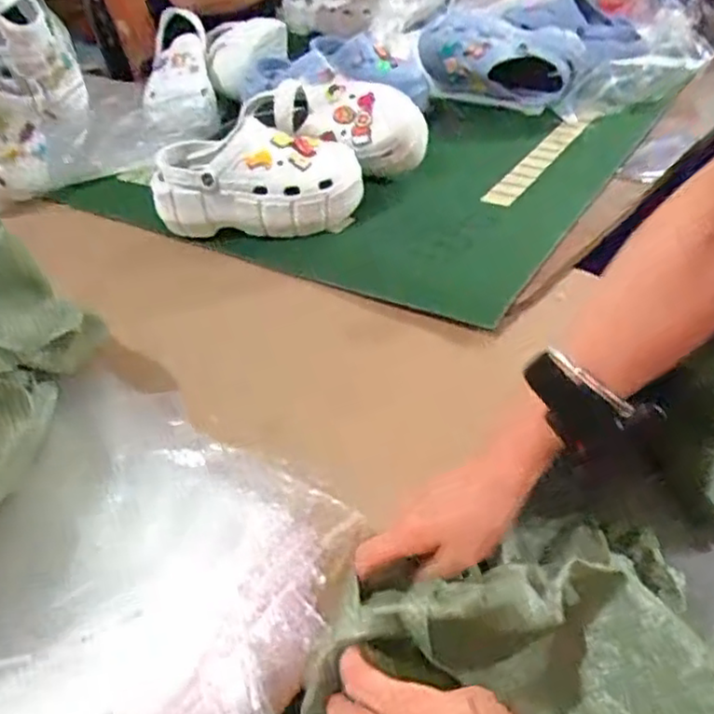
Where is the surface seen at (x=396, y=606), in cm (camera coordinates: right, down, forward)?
(2.4, 15.3, 41.3)

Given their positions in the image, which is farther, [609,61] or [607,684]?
[609,61]

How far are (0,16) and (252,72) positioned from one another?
14.87 inches

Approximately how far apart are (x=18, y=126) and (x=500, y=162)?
0.70m

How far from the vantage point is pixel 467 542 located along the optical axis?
0.43m

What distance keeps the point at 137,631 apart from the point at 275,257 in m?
0.50

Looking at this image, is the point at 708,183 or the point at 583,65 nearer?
the point at 708,183

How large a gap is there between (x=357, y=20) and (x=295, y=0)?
167mm

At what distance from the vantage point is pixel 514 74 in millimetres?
1106

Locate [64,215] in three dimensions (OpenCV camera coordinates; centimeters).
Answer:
(-40.4, -19.5, 92.9)

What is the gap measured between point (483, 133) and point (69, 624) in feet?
2.99

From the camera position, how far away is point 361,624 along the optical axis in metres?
0.41

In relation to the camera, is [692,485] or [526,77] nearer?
[526,77]

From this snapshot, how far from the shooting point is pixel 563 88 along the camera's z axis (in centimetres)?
106.3

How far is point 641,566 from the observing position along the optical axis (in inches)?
45.19

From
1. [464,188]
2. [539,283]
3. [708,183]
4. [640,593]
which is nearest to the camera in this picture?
[708,183]

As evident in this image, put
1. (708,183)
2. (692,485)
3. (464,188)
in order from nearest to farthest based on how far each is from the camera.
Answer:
(708,183) → (464,188) → (692,485)

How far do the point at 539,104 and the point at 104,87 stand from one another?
2.519 feet

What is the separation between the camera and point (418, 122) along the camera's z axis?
933mm

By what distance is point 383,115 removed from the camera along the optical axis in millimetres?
891

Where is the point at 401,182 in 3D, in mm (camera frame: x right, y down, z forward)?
(61, -241, 927)

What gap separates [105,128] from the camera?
1.02 metres

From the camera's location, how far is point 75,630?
41.9 centimetres
